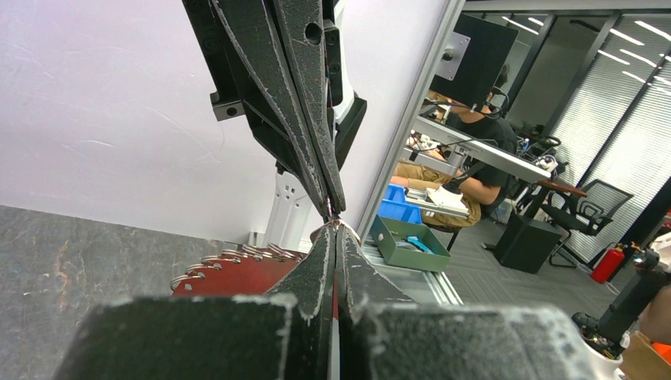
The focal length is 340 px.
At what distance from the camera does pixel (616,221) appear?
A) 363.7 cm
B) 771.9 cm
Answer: A) 363.7 cm
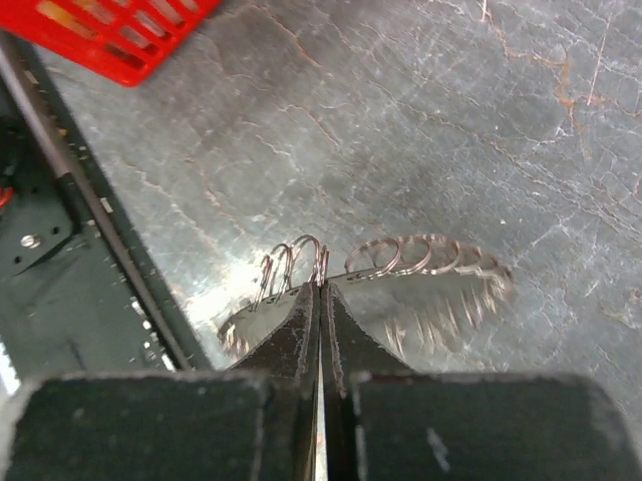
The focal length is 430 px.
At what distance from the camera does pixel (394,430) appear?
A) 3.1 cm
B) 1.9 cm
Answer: A) 3.1 cm
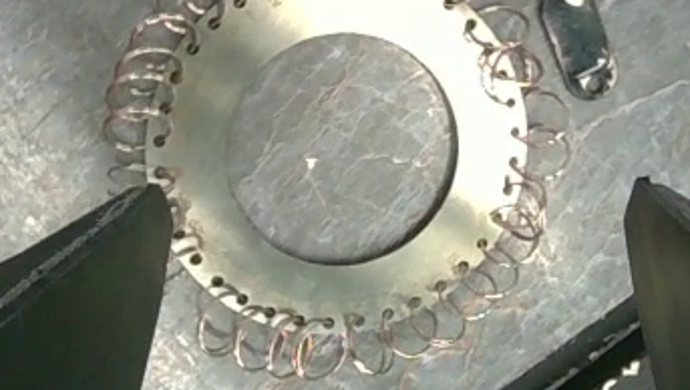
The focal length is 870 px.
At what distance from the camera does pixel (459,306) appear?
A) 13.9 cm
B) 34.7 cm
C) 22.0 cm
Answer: B) 34.7 cm
